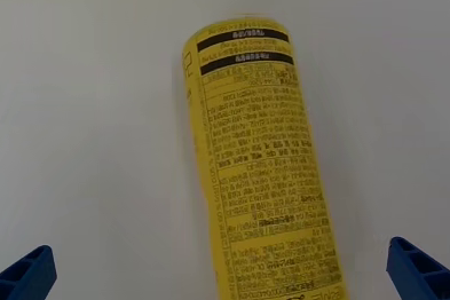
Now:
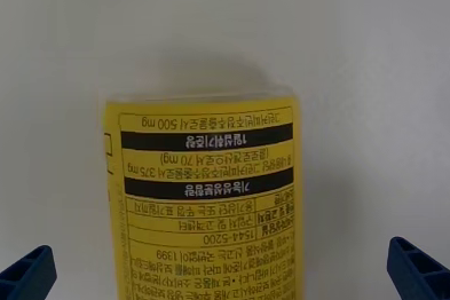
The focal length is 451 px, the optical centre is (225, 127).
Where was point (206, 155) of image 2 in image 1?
[244, 40]
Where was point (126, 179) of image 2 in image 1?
[201, 67]
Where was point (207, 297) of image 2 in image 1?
[255, 115]
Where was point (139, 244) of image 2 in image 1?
[212, 99]
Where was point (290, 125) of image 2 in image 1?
[286, 35]
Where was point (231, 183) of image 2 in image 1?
[259, 54]
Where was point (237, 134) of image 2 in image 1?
[258, 30]
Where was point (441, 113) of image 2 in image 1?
[381, 50]
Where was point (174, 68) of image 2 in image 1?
hidden
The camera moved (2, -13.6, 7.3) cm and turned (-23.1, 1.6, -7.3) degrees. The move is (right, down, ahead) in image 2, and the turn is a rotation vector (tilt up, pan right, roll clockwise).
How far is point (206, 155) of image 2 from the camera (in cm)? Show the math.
In image 1: (244, 40)
Lens distortion: small
Corrected for the turn = (244, 40) rotated by (23.1, -1.6, 7.3) degrees = (260, -173)
Disparity in y = -173 − 155 = -328 px
Pixels from centre = -173 − 127 = -300 px
Depth = (focal length × move down − pixels from centre × move ahead) ÷ disparity = (451 × (-13.6) − (-300) × 7.3) ÷ (-328) = (-6133.6 − (-2190)) ÷ (-328) = -3943.6 ÷ (-328) = 12.0 cm
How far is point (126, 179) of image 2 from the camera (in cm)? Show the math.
In image 1: (201, 67)
Lens distortion: small
Corrected for the turn = (201, 67) rotated by (23.1, -1.6, 7.3) degrees = (206, -144)
Disparity in y = -144 − 179 = -323 px
Pixels from centre = -144 − 127 = -271 px
Depth = (focal length × move down − pixels from centre × move ahead) ÷ disparity = (451 × (-13.6) − (-271) × 7.3) ÷ (-323) = (-6133.6 − (-1978.3)) ÷ (-323) = -4155.3 ÷ (-323) = 12.9 cm
